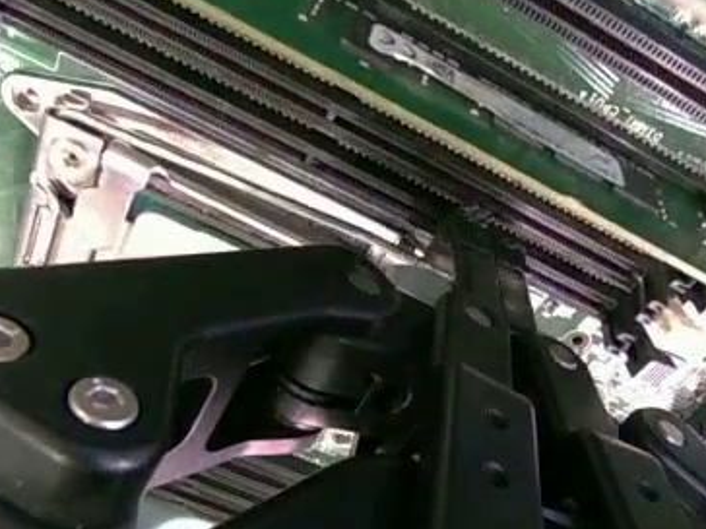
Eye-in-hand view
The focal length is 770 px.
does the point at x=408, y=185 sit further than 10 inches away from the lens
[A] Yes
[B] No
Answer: B
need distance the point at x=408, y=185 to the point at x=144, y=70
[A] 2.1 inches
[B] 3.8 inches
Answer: A
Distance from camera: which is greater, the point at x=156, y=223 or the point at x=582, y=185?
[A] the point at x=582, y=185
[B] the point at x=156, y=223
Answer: B
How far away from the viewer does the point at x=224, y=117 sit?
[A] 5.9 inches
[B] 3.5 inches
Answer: A
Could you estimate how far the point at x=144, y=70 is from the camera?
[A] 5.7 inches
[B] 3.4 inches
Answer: A
